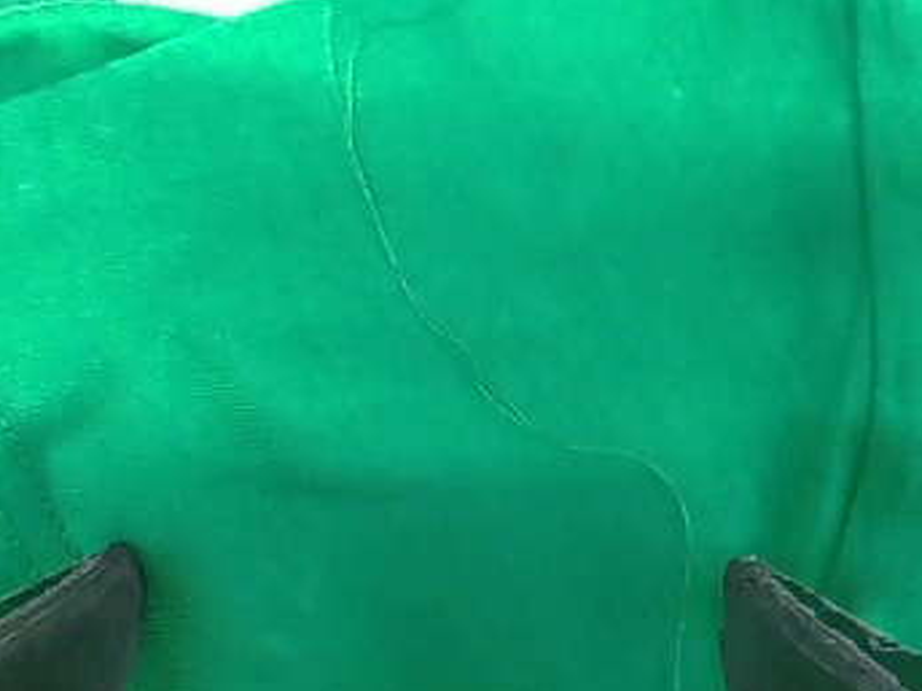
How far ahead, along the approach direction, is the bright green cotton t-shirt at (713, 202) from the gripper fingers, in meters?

Looks like 0.050 m.

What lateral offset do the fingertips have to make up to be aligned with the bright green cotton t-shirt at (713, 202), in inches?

About 1.7 in right, I think.

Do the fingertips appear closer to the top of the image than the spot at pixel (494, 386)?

No.

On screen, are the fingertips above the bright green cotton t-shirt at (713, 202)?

No.

